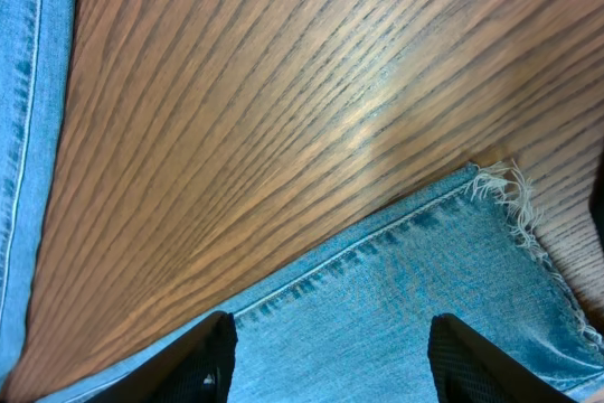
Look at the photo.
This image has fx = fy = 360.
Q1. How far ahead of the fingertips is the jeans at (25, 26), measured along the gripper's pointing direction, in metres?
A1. Close to 0.156 m.

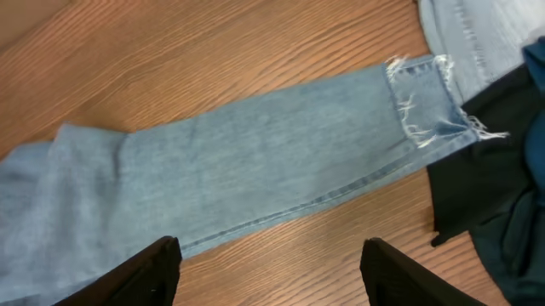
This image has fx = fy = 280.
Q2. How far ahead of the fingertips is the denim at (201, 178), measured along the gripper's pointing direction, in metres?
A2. Close to 0.280 m.

